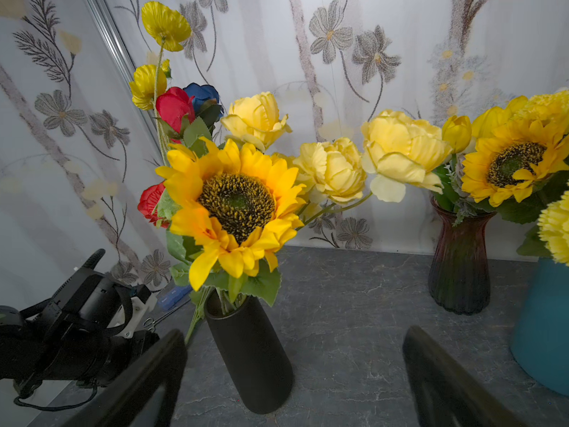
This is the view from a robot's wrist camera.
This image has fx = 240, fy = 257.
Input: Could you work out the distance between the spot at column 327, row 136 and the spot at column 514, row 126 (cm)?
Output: About 40.3 centimetres.
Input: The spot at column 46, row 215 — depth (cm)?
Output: About 59.1 centimetres.
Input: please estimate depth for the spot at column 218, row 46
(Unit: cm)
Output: About 60.4 centimetres.
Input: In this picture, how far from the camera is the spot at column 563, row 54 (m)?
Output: About 0.380 metres.
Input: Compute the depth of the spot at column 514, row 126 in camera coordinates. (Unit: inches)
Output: About 9.4 inches.
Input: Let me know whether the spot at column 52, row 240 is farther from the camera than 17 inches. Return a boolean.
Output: True
